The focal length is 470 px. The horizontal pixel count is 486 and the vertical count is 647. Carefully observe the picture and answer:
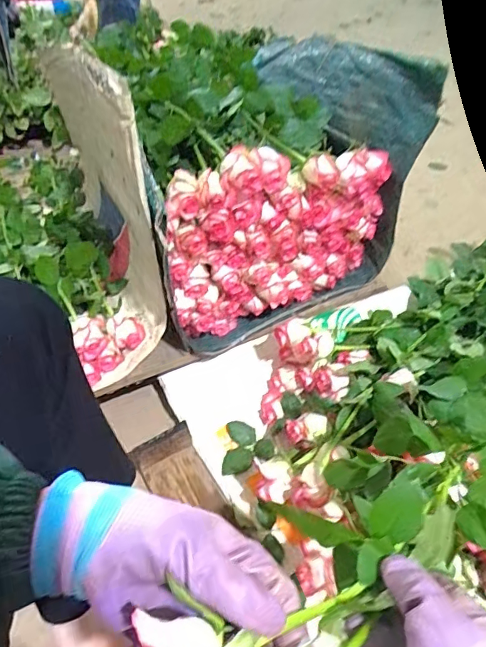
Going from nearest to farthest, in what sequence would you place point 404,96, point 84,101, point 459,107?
point 404,96 → point 84,101 → point 459,107

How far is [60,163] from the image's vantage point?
1.149 metres

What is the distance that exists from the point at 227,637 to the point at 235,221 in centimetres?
49.3

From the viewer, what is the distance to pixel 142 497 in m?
0.277

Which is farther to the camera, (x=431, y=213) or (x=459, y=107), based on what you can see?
(x=459, y=107)

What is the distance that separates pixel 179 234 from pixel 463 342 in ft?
1.426

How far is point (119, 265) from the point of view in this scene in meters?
0.815

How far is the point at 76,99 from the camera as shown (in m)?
0.795

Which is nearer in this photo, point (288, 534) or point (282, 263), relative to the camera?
point (288, 534)

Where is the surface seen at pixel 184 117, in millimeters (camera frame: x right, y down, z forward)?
(-84, -297, 672)

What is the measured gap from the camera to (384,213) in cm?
76.9

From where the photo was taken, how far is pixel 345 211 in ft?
2.331

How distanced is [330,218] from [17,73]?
45.38 inches

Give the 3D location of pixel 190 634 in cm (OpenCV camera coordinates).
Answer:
(-2.6, 15.3, 22.9)

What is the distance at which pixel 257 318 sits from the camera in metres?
0.766

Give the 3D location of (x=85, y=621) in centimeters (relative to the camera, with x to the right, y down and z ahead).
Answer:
(-14.9, 28.3, 44.3)

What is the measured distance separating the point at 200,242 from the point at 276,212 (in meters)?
0.113

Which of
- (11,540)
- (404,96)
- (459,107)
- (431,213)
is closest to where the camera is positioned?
(11,540)

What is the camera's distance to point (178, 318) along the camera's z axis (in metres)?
0.658

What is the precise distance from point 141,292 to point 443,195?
888 millimetres

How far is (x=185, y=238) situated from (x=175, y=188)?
67mm

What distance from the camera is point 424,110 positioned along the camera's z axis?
67.5 cm

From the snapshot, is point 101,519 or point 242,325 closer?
point 101,519
